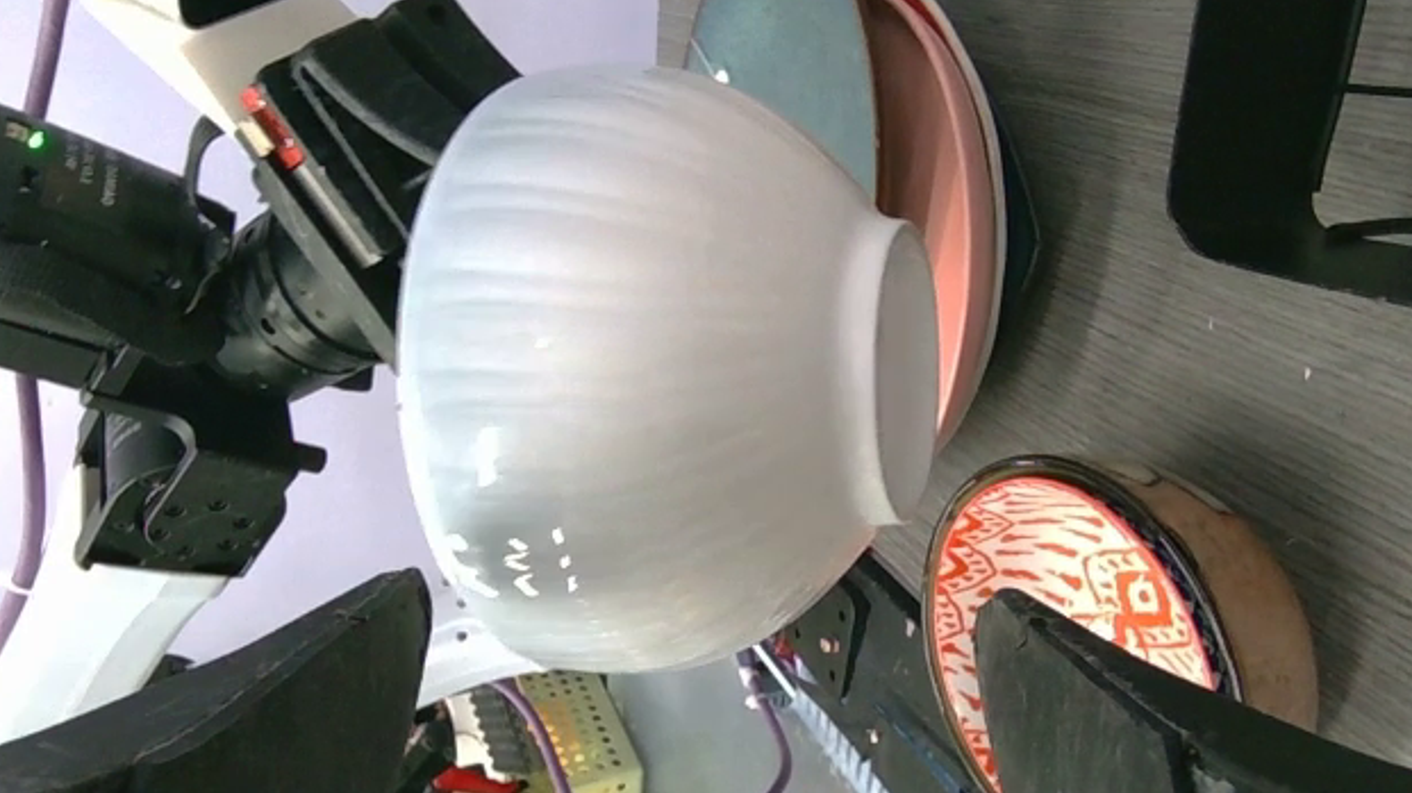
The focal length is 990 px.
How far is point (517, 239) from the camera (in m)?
0.143
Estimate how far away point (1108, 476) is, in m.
0.266
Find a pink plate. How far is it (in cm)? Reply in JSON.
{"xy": [935, 185], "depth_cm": 33.3}
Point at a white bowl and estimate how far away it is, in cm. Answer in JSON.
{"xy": [667, 344], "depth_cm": 14.2}
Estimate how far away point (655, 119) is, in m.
0.153
